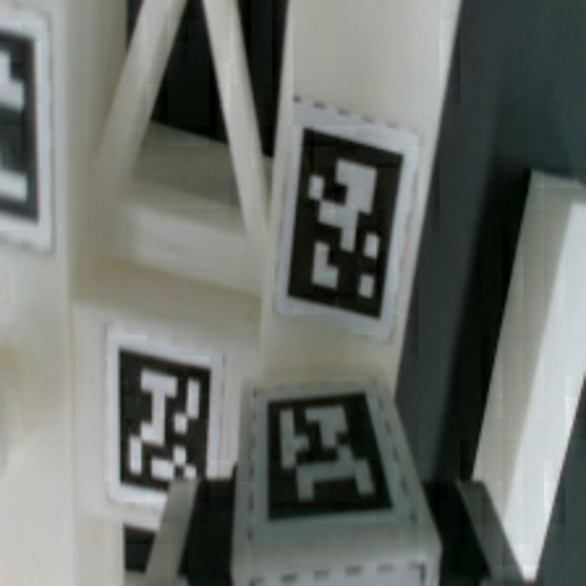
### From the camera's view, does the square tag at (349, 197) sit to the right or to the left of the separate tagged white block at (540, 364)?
left

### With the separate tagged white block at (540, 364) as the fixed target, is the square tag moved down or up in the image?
down

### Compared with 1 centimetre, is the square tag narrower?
no

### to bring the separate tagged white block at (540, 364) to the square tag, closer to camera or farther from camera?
closer

